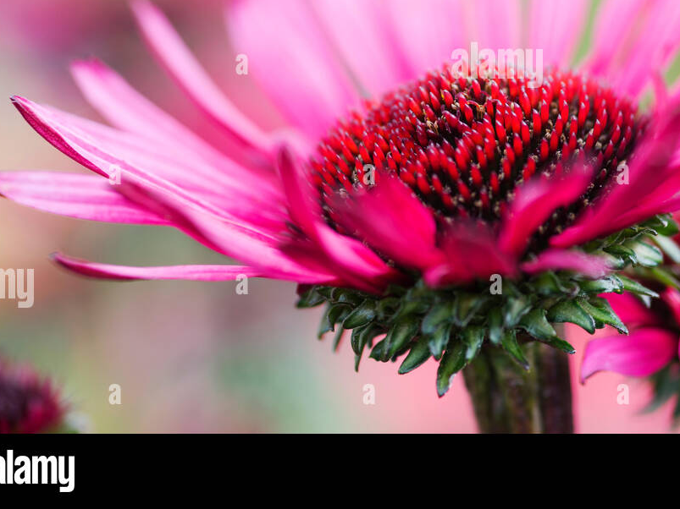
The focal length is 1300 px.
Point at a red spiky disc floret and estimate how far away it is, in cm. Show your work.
Location: (482, 142)
Edge pixels: (313, 155), (644, 125)
Apparent size = √((644 − 313)² + (155 − 125)²) = 332 px
Actual size ≈ 3.3 cm
Depth = focal length × actual size / apparent size = 1300 × 3.3 / 332 = 12.9 cm
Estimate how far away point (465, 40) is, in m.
0.167
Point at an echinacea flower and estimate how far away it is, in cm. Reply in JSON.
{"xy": [456, 122], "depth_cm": 12.8}
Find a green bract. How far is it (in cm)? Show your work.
Location: (486, 309)
Edge pixels: (321, 332), (661, 259)
Apparent size = √((661 − 321)² + (332 − 259)²) = 348 px
Actual size ≈ 2.9 cm
Depth = focal length × actual size / apparent size = 1300 × 2.9 / 348 = 10.8 cm
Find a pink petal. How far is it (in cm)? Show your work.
Location: (152, 165)
Edge pixels: (13, 101), (284, 216)
Apparent size = √((284 − 13)² + (216 − 101)²) = 294 px
Actual size ≈ 2.9 cm
Depth = focal length × actual size / apparent size = 1300 × 2.9 / 294 = 12.8 cm
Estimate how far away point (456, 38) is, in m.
0.167
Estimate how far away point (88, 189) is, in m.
0.118
